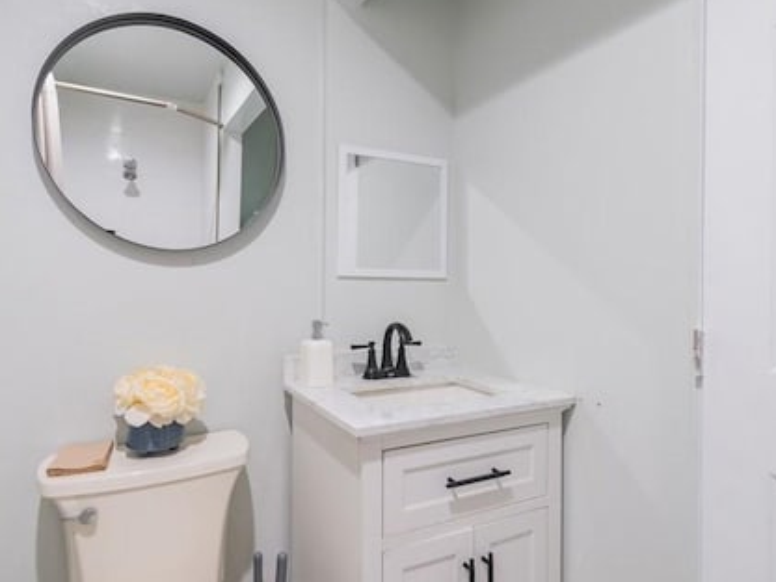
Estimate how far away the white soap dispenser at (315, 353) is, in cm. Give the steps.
Edge pixels: (315, 319), (315, 387)
Physical size ≈ 20.5 cm
Size in the image = 387 − 319 = 68 px
Focal length ≈ 450 px
Distance from the camera = focal length × physical size ÷ size in the image = 450 × 20.5 ÷ 68 = 135.7 cm
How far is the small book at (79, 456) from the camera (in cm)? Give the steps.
Edge pixels: (48, 464), (111, 455)
Physical size ≈ 15.3 cm
Size in the image = √((111 − 48)² + (464 − 455)²) = 64 px
Distance from the camera = focal length × physical size ÷ size in the image = 450 × 15.3 ÷ 64 = 107.6 cm
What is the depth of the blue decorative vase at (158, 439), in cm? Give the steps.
Edge pixels: (124, 440), (184, 439)
Physical size ≈ 15.2 cm
Size in the image = √((184 − 124)² + (440 − 439)²) = 60 px
Distance from the camera = focal length × physical size ÷ size in the image = 450 × 15.2 ÷ 60 = 114.0 cm
